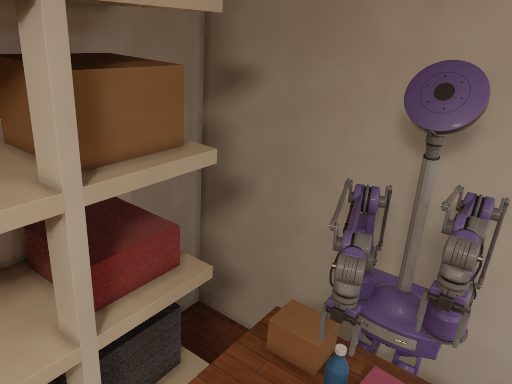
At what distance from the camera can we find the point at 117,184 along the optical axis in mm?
1037

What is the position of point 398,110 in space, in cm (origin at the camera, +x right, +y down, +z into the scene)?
(60.1, -34.4, 174.1)

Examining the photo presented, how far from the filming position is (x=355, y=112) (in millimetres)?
1854

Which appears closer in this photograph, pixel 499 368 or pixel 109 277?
pixel 109 277

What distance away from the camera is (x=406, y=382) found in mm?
1401

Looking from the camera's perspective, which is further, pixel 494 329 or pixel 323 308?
pixel 494 329

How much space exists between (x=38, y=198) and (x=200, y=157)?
49.8 centimetres

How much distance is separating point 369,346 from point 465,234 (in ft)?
3.00

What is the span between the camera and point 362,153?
188.7 centimetres

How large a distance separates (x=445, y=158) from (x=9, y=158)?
1.54 metres

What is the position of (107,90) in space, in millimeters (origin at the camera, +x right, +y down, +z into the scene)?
(-375, -256, 1042)

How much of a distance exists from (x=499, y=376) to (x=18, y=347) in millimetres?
1867

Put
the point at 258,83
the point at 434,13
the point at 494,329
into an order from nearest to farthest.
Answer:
the point at 434,13, the point at 494,329, the point at 258,83

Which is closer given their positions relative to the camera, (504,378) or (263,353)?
(263,353)

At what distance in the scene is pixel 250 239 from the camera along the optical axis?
2.44 m

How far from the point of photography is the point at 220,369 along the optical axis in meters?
1.40

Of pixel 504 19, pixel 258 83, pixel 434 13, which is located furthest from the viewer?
pixel 258 83

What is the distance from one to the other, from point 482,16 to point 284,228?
1.32 metres

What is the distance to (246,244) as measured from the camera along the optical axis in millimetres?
2476

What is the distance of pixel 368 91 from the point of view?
1.79 m

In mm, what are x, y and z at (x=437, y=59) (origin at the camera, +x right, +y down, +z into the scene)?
(705, -514, 1601)

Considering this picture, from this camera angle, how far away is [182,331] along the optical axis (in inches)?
102.48

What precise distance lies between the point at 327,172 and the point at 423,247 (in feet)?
1.82
